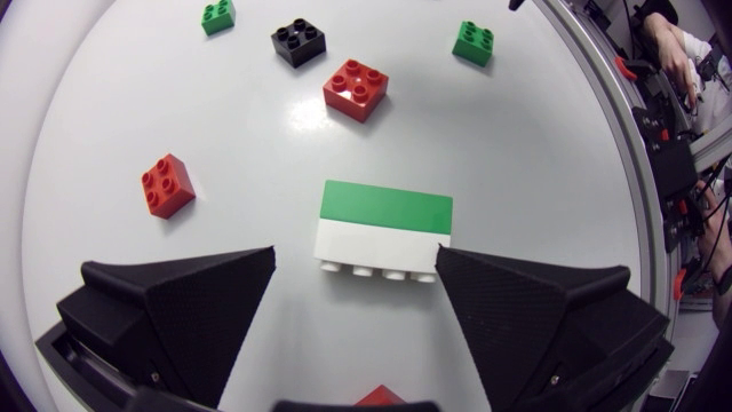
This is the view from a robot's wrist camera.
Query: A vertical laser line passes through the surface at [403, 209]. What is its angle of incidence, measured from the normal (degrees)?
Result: about 1 degree
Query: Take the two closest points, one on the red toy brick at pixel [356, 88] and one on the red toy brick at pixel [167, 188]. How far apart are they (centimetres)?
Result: about 10.4 centimeters
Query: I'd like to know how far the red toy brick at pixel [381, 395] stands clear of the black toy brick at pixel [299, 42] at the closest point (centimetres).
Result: about 22.0 centimeters
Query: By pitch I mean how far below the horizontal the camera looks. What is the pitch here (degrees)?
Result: about 77 degrees
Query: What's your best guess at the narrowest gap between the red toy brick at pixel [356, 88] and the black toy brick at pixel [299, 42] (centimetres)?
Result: about 3.4 centimeters
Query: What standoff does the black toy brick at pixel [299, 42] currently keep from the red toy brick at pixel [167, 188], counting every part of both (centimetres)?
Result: about 10.6 centimeters
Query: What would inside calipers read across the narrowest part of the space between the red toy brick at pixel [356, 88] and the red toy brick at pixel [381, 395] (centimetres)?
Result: about 15.9 centimeters
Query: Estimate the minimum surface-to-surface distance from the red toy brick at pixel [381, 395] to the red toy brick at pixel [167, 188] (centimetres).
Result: about 16.2 centimeters
